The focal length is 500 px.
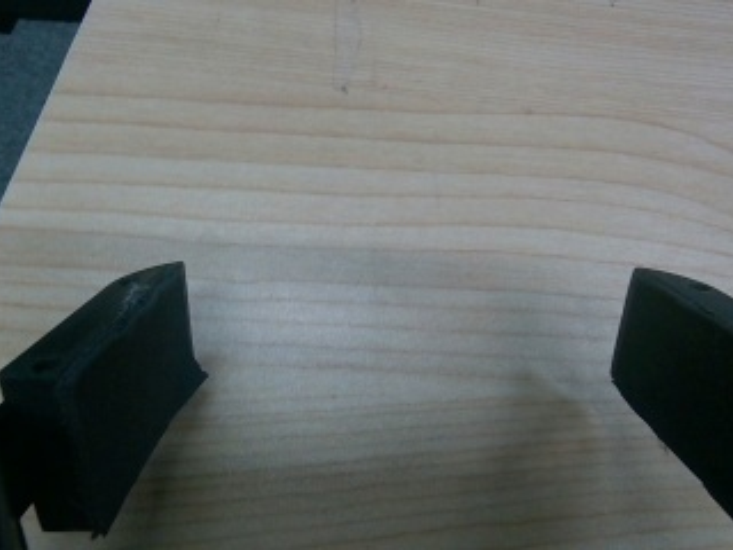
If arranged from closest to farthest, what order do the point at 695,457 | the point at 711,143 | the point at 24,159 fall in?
the point at 695,457 < the point at 24,159 < the point at 711,143

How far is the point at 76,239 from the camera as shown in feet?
0.377

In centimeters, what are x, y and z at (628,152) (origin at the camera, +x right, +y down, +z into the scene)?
(7.5, -3.5, 14.2)

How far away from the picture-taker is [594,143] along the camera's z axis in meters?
0.143

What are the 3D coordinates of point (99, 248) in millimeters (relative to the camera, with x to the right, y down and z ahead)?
(-62, -6, 114)

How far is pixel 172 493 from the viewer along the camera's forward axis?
0.300 ft

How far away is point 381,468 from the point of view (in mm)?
96

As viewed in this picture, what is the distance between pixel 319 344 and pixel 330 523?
3.5 cm

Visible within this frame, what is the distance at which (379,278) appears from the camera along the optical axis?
116mm

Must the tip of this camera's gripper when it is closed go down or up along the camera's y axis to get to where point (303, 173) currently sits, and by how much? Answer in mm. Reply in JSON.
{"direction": "up", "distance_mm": 34}

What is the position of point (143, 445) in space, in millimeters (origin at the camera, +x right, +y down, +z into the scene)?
(-34, 26, 75)

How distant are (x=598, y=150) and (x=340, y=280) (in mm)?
85

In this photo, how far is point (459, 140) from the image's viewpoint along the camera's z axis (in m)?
0.139

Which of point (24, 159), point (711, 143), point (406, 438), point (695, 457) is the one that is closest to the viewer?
point (695, 457)

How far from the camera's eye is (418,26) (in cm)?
16.2

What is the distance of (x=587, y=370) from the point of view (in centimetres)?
10.9

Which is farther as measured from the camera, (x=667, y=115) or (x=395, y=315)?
(x=667, y=115)

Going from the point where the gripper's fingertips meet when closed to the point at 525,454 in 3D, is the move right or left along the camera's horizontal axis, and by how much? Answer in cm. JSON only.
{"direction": "right", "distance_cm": 2.4}

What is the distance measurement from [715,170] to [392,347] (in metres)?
0.109

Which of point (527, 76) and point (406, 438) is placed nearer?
point (406, 438)

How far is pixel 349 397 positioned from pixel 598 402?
53 millimetres

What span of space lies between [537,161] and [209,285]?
0.304ft

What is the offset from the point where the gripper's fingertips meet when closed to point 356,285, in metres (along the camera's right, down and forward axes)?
(-0.010, -0.005, 0.001)

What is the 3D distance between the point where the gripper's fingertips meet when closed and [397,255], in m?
0.014

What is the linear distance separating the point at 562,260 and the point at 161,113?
11.3 cm

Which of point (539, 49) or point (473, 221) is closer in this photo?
point (473, 221)

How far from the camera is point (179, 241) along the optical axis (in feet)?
0.383
